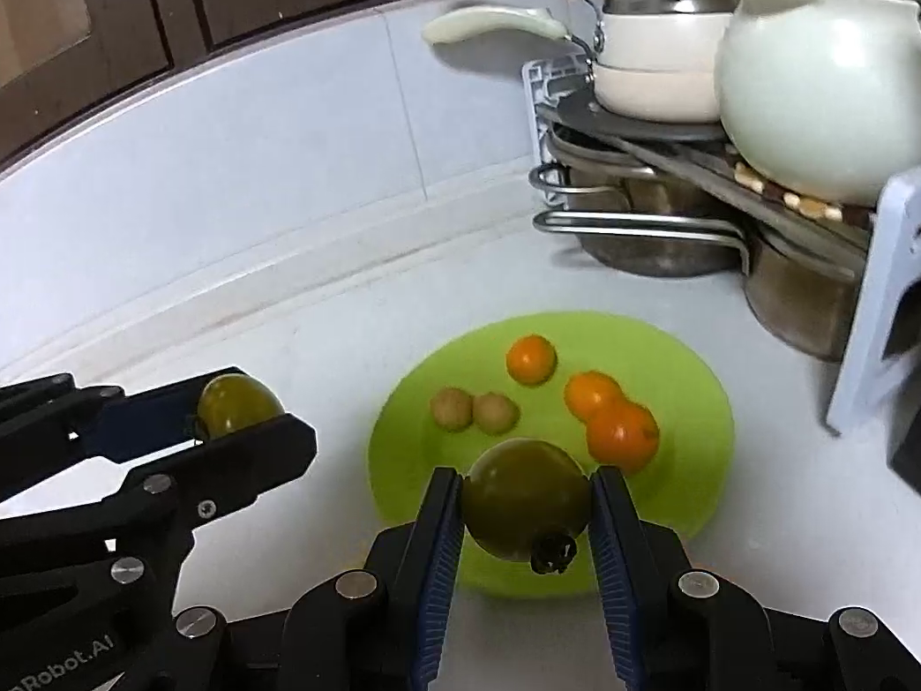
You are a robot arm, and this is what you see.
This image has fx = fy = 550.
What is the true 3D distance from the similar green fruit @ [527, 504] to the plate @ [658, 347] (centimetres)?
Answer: About 27.6 centimetres.
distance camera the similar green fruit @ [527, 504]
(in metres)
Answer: It's 0.108 metres away.
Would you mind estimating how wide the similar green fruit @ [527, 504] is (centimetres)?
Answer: Roughly 2.8 centimetres.
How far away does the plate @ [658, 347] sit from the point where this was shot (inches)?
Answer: The camera is 14.5 inches from the plate @ [658, 347].
